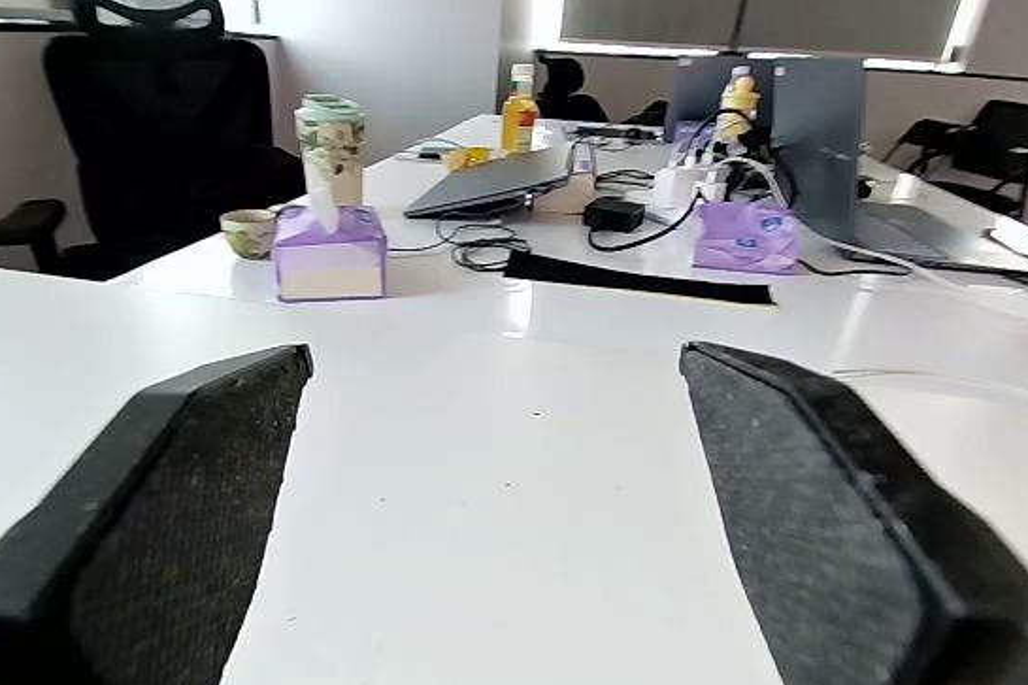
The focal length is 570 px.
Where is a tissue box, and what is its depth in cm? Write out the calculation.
Pixel: (342, 265)
Opposite edges: (274, 254), (385, 254)
Size in pixels = 385 − 274 = 111 px
Actual size ≈ 9.9 cm
Depth = focal length × actual size ÷ size in pixels = 570 × 9.9 ÷ 111 = 50.8 cm
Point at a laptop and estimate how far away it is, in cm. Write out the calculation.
Pixel: (489, 189)
Opposite edges: (404, 213), (569, 166)
Size in pixels = √((569 − 404)² + (213 − 166)²) = 172 px
Actual size ≈ 24.0 cm
Depth = focal length × actual size ÷ size in pixels = 570 × 24.0 ÷ 172 = 79.5 cm
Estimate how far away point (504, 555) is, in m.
0.278
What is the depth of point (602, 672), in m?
0.229
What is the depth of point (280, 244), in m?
0.518
